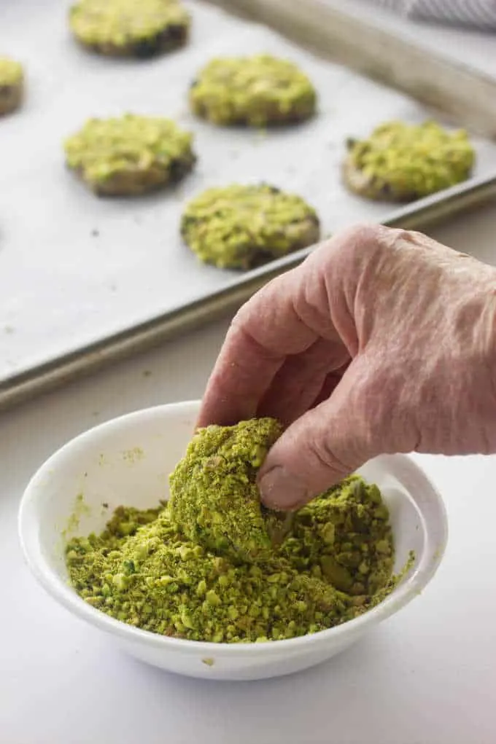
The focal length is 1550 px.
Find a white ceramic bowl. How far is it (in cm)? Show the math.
Pixel: (144, 482)
Edges: (22, 503), (427, 580)
Size in pixels = sqrt((427 - 22)**2 + (580 - 503)**2) = 412 px
Actual size ~ 14.7 cm
Depth = focal length * actual size / size in pixels = 1550 * 14.7 / 412 = 55.3 cm
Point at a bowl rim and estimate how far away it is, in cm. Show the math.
Pixel: (211, 647)
Edges: (18, 534), (426, 585)
Size in pixels = sqrt((426 - 18)**2 + (585 - 534)**2) = 411 px
Actual size ~ 13.6 cm
Depth = focal length * actual size / size in pixels = 1550 * 13.6 / 411 = 51.3 cm
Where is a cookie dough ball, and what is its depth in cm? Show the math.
Pixel: (226, 490)
Edges: (225, 555), (227, 427)
Size in pixels = sqrt((227 - 225)**2 + (555 - 427)**2) = 128 px
Actual size ~ 4.4 cm
Depth = focal length * actual size / size in pixels = 1550 * 4.4 / 128 = 53.3 cm
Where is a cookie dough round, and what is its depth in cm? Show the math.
Pixel: (248, 225)
Edges: (181, 228), (318, 222)
Size in pixels = sqrt((318 - 181)**2 + (228 - 222)**2) = 137 px
Actual size ~ 7.2 cm
Depth = focal length * actual size / size in pixels = 1550 * 7.2 / 137 = 81.5 cm
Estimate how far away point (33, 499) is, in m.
0.550
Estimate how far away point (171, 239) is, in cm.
83.0
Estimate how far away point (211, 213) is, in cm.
81.7
